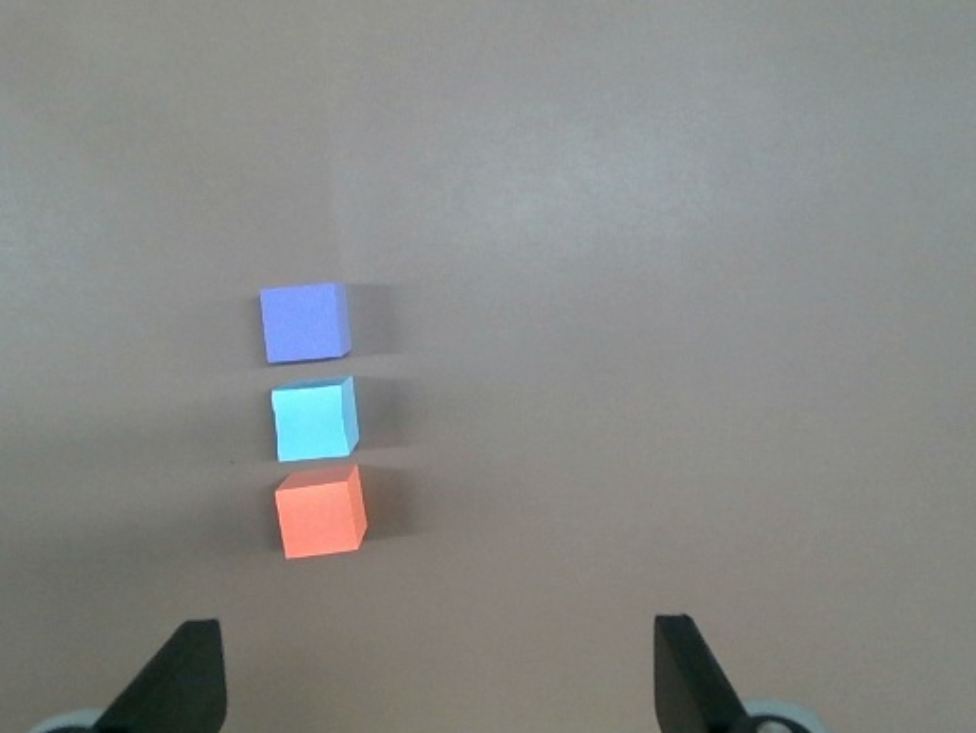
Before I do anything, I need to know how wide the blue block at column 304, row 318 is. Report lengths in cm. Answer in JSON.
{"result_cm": 6.9}
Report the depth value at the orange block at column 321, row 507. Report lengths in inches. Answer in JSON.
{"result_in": 24.3}
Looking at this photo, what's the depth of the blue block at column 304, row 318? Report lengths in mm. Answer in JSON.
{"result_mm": 593}
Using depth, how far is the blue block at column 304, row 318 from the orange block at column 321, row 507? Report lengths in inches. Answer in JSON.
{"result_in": 6.3}
